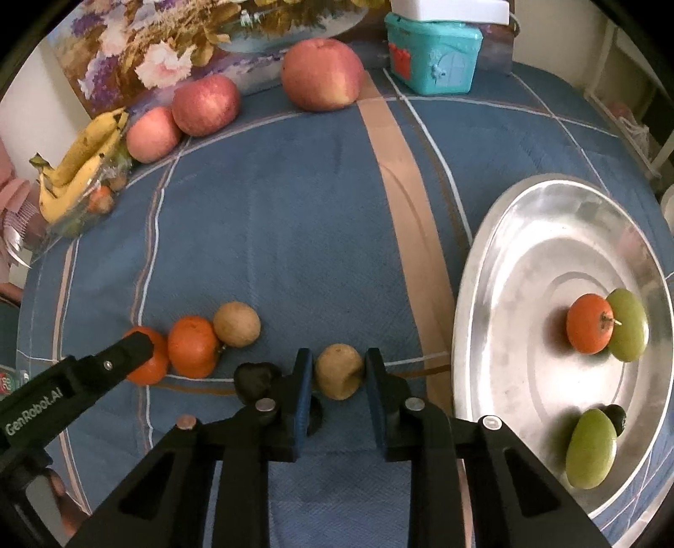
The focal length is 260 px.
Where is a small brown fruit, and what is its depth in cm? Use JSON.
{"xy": [338, 371], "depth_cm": 11.1}
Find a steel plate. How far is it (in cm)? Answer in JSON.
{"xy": [526, 269], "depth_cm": 12.4}
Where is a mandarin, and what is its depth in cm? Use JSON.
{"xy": [148, 366], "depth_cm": 12.1}
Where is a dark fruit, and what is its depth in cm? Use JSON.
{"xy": [257, 377], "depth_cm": 11.7}
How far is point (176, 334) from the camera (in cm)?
11.7
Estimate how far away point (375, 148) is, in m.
0.16
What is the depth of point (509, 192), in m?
0.11
